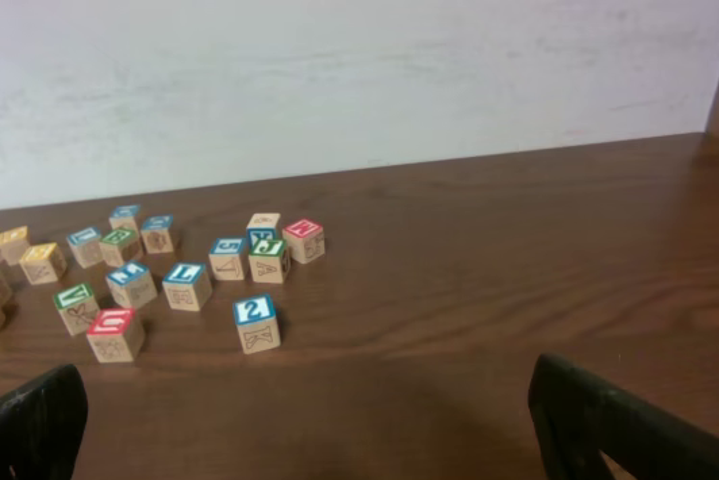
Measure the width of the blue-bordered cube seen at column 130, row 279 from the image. 36 millimetres
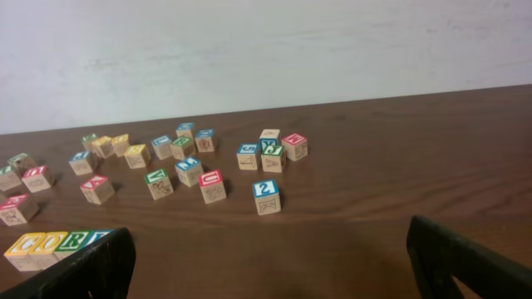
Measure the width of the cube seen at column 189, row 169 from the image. 39 millimetres
